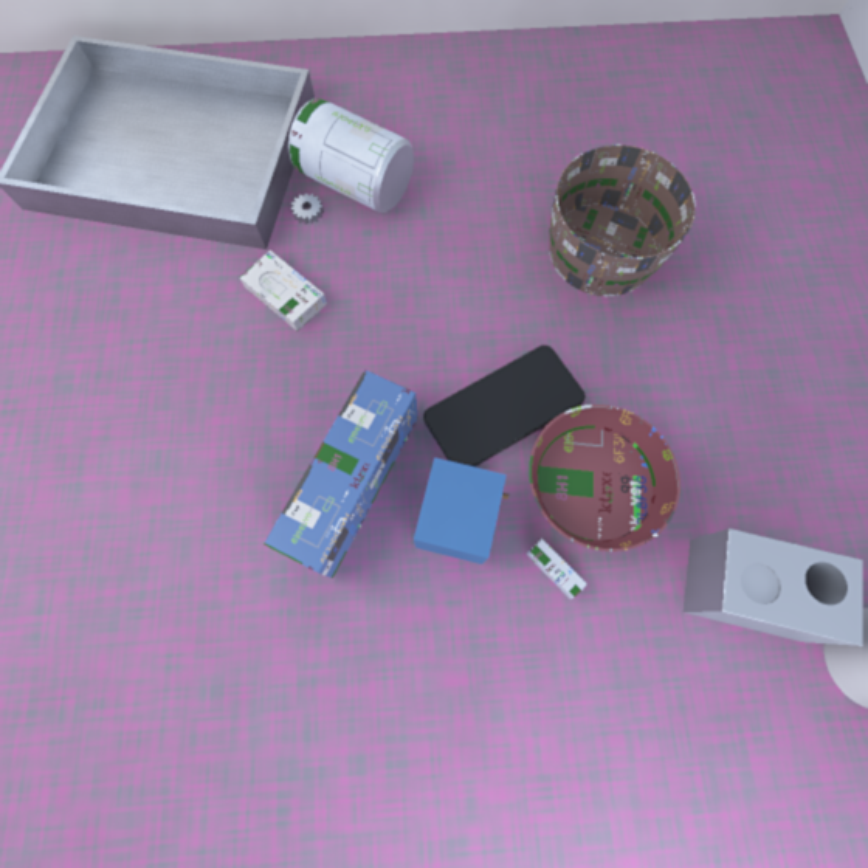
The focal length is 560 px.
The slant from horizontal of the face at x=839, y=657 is 90°.
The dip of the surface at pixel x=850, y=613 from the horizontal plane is 0°.
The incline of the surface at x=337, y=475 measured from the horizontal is 0°.
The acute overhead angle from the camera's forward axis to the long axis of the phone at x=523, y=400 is 59°.
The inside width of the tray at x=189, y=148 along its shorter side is 8 in.
